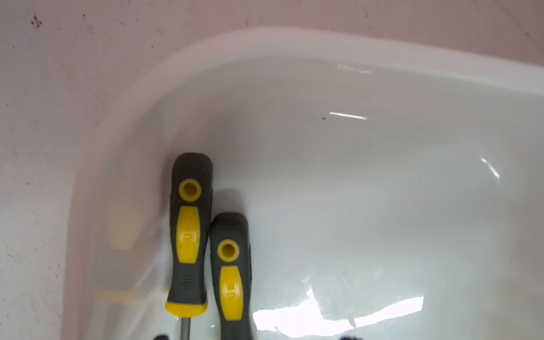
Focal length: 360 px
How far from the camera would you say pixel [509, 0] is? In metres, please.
Pixel [509, 0] sits about 0.144 metres away.
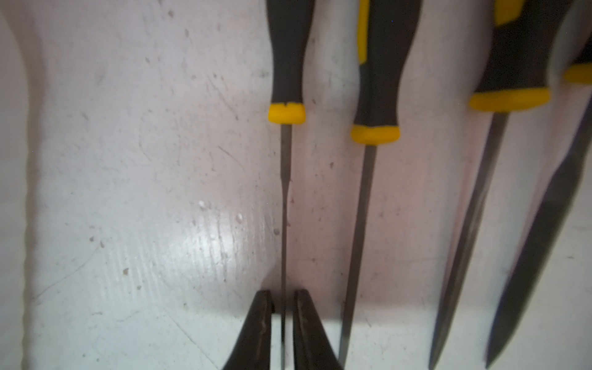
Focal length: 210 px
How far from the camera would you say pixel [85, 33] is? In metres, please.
Pixel [85, 33] sits about 0.075 metres away.
